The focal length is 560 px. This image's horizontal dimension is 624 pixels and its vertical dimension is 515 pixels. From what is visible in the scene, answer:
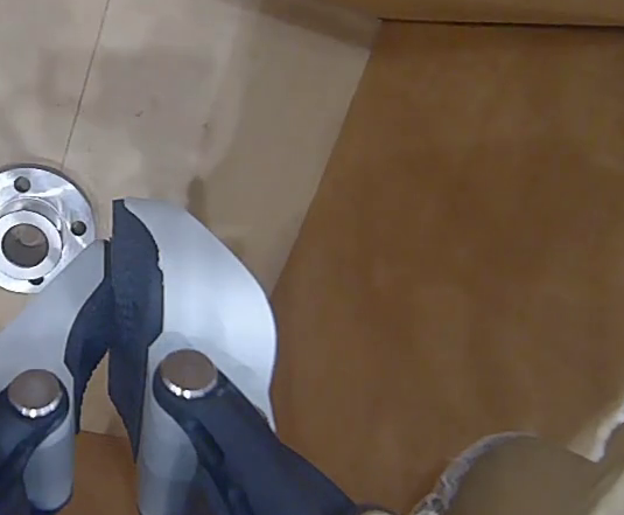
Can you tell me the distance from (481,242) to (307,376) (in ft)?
0.309

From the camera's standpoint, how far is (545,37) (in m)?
0.172

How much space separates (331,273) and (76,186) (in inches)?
4.28

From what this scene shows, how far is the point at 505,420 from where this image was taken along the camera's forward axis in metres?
0.158

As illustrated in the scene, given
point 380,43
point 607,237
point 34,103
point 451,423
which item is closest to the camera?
point 607,237

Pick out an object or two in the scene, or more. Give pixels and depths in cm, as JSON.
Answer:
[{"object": "round metal flange", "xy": [29, 229], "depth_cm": 20.8}]

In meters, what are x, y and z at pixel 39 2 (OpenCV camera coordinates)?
(-0.097, -0.094, 0.185)

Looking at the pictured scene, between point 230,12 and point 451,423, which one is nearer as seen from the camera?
point 451,423

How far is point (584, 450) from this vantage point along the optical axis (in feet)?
0.463

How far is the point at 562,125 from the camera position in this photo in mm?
163

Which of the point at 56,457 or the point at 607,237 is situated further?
the point at 607,237

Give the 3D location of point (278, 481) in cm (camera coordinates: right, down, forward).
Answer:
(-0.4, 2.9, 7.3)

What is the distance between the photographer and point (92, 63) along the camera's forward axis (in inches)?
7.93

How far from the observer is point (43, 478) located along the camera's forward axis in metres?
0.077

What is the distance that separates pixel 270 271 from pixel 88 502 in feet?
0.434

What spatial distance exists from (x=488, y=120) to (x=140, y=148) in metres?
0.124

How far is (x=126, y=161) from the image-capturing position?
221 millimetres

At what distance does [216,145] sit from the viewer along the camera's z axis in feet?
0.768
